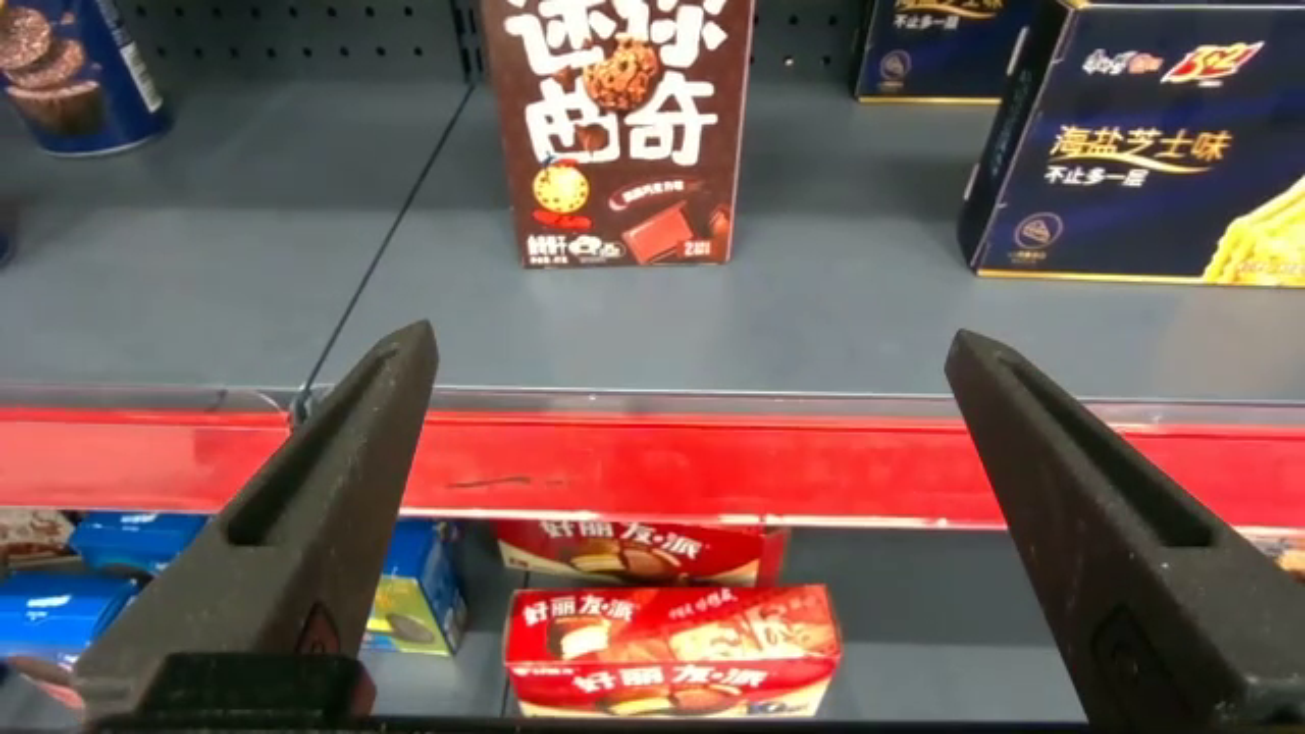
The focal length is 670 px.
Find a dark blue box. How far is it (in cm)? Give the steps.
Pixel: (62, 608)
Endpoints: (64, 663), (69, 576)
Apparent span = sqrt((69 - 64)^2 + (663 - 576)^2) = 87 px
True span: about 6.3 cm
Depth = focal length * true span / apparent span = 670 * 6.3 / 87 = 48.5 cm
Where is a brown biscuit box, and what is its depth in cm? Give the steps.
Pixel: (618, 70)
Endpoints: (502, 133), (739, 133)
Apparent span = 739 - 502 = 237 px
True span: about 8.8 cm
Depth = focal length * true span / apparent span = 670 * 8.8 / 237 = 24.9 cm
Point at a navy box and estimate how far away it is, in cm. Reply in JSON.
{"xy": [1138, 176], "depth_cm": 25.0}
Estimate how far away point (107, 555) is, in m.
0.524
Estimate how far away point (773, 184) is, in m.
0.344
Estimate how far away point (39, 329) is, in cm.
26.4
